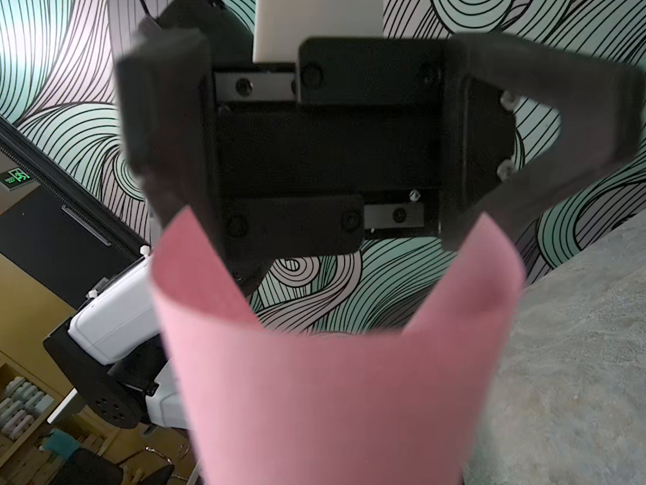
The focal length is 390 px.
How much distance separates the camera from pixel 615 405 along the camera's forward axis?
0.357 metres

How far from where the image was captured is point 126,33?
0.573m

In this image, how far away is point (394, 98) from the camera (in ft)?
0.434

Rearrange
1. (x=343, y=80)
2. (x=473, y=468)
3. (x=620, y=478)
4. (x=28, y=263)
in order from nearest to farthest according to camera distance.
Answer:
1. (x=343, y=80)
2. (x=620, y=478)
3. (x=473, y=468)
4. (x=28, y=263)

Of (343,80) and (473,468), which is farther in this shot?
(473,468)

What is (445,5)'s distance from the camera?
501 mm

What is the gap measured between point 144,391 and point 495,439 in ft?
1.247

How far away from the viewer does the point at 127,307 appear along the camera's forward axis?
295 mm

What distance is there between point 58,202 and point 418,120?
832 millimetres

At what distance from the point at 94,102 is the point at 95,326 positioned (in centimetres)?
44.3

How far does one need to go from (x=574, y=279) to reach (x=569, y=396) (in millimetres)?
162

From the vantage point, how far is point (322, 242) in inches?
5.59

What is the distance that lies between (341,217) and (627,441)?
0.361 metres

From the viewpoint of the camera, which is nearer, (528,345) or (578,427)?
(578,427)

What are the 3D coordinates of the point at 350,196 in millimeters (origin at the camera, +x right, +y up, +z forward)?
(10, 15, 138)

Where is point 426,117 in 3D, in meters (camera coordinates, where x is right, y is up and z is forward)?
(0.035, 0.039, 0.134)

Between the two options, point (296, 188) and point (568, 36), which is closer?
point (296, 188)

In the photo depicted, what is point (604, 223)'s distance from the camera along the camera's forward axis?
1.868 feet

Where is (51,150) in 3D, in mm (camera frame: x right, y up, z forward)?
(-467, 145, 671)

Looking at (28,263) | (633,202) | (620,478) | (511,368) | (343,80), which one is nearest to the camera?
(343,80)

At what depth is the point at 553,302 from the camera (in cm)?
50.4

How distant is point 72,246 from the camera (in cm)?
75.7
